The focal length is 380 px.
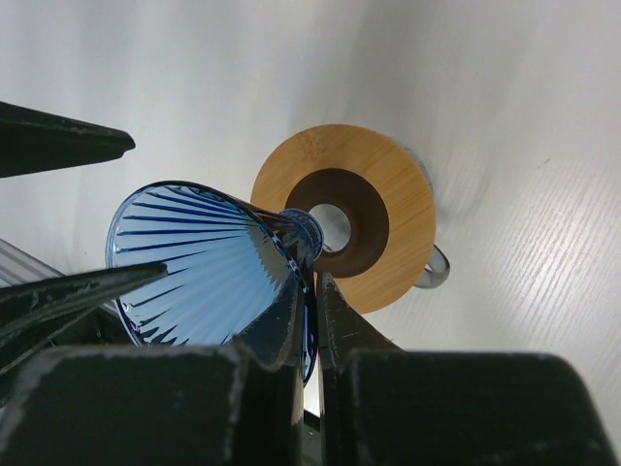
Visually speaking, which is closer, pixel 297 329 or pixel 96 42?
pixel 297 329

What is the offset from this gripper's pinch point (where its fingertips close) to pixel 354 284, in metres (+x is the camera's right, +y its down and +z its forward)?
(0.026, 0.014, 0.089)

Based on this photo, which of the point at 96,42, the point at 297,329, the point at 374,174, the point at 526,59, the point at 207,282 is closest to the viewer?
the point at 297,329

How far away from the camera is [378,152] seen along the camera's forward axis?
21.4 centimetres

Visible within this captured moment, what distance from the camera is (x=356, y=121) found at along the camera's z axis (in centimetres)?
31.9

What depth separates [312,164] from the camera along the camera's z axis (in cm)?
23.1

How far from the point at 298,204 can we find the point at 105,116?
1.061 feet

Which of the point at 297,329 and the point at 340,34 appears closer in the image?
the point at 297,329

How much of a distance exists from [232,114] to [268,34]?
0.078 meters

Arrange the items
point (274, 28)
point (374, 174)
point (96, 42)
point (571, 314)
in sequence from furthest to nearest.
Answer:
point (96, 42) → point (274, 28) → point (571, 314) → point (374, 174)

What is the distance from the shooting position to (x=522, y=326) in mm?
304

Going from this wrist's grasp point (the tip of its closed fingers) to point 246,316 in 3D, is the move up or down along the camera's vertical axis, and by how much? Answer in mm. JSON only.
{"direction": "down", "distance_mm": 23}

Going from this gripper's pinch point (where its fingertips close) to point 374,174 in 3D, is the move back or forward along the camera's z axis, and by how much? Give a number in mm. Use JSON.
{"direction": "forward", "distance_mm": 69}

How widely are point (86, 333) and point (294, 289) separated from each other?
1.589ft

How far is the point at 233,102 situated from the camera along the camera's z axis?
36.1 cm

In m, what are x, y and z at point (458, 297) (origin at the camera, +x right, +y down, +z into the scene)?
(0.121, 0.052, 0.319)

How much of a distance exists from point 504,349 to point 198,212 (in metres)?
0.275

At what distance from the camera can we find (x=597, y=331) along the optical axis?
11.14 inches

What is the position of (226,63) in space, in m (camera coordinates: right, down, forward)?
(-0.083, -0.162, 0.355)

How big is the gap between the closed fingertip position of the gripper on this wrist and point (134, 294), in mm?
78

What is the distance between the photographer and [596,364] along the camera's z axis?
0.288m

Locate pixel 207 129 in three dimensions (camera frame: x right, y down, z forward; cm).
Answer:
(-10.8, -10.6, 38.0)

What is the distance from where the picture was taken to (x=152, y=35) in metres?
0.380

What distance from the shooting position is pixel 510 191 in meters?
0.285

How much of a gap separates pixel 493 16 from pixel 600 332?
24.5 centimetres

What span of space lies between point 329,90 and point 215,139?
0.128 m

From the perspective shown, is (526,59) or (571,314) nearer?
(526,59)
